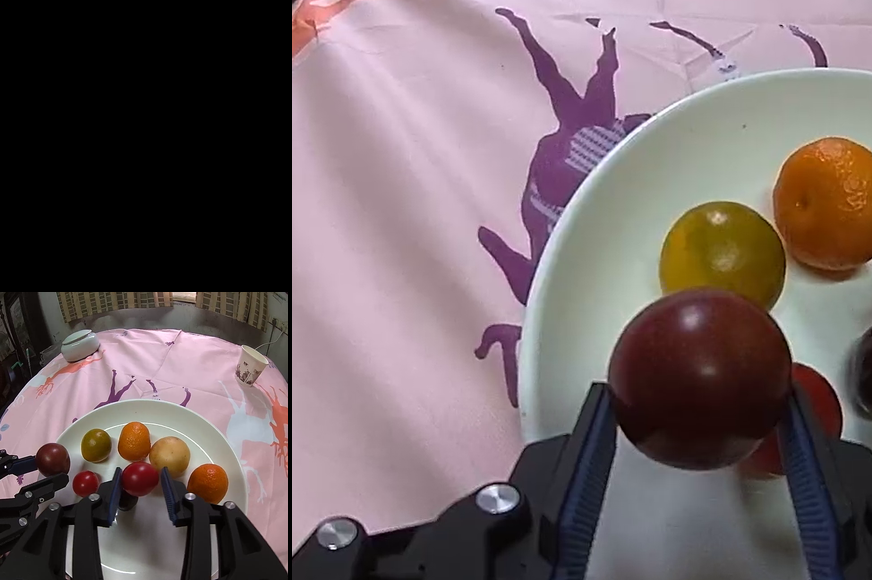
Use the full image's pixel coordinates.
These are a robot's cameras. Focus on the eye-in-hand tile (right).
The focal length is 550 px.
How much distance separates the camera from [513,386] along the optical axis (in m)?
0.17

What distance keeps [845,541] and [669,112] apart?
155 millimetres

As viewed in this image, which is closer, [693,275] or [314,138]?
[693,275]

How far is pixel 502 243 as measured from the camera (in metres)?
0.20

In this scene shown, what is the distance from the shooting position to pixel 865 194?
15.5cm

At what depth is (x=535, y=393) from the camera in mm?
142

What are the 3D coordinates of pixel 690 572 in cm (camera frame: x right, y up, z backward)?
(2.7, -8.0, -13.8)

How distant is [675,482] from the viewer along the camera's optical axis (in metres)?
0.15

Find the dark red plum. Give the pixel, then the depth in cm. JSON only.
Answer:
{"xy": [701, 391], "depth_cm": 9.5}

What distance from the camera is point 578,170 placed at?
220 millimetres

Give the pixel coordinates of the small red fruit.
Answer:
(817, 405)

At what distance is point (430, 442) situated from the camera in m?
0.17

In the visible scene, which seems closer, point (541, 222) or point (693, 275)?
point (693, 275)

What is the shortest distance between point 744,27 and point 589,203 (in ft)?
0.56

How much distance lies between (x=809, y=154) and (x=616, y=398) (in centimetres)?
10.8

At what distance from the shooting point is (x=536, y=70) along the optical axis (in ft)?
0.82

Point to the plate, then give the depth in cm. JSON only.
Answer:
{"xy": [741, 118], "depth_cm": 19.4}

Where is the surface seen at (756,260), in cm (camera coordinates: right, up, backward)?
(5.0, 0.8, -15.2)

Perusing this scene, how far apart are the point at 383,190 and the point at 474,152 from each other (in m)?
0.04

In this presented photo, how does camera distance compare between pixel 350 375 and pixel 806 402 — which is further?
pixel 350 375
